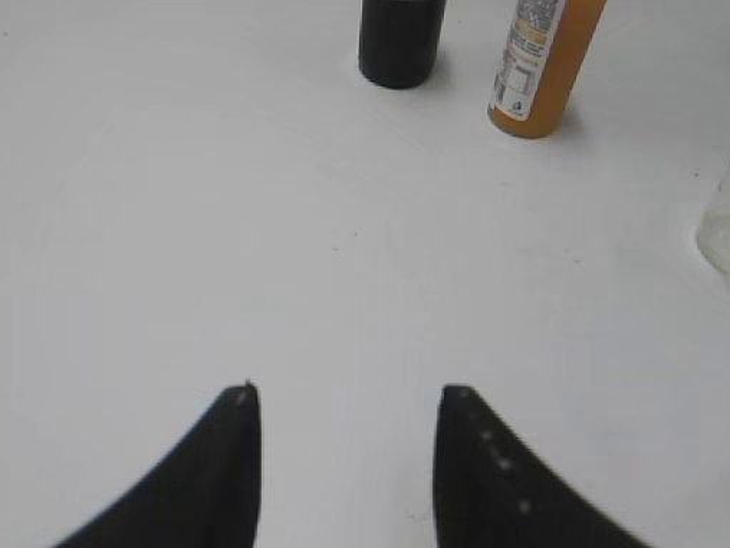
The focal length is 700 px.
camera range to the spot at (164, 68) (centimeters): 53.6
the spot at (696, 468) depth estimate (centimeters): 37.5
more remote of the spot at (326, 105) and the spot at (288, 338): spot at (326, 105)
